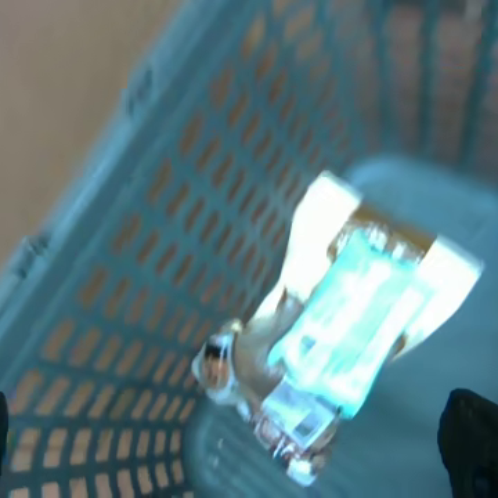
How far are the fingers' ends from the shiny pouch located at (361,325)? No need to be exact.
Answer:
11 in
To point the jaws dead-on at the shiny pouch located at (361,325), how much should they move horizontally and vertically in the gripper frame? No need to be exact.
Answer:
right by 4 in, down by 5 in
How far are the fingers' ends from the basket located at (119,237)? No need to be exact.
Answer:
7 in
